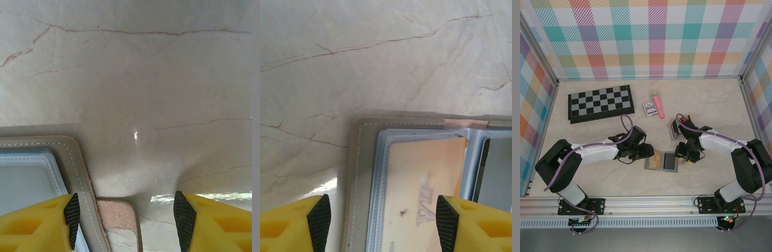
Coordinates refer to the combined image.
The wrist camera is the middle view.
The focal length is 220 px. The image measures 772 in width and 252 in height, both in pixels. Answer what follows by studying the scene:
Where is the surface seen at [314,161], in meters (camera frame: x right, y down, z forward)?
(-0.033, 0.017, 0.102)

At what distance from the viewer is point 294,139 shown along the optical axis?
0.10 meters

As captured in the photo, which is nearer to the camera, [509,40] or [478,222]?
[478,222]

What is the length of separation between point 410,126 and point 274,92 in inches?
2.69

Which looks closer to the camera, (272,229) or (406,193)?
(272,229)

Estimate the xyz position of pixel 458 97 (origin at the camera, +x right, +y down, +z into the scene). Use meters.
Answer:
(0.046, -0.018, 0.140)

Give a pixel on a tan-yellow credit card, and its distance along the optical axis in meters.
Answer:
(424, 183), 0.125 meters

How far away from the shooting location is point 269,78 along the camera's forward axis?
3.38 inches

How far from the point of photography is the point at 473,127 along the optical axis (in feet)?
0.48

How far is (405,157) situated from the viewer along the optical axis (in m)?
0.12

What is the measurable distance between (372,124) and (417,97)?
0.104 feet

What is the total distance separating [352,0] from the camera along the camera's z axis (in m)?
0.10

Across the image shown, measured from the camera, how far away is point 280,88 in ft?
0.29

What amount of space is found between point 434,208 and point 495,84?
0.10 m

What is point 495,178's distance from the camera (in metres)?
0.16

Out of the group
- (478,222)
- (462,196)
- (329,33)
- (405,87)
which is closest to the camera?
(478,222)

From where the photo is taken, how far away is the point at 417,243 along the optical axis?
0.13 meters

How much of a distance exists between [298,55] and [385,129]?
0.05 m
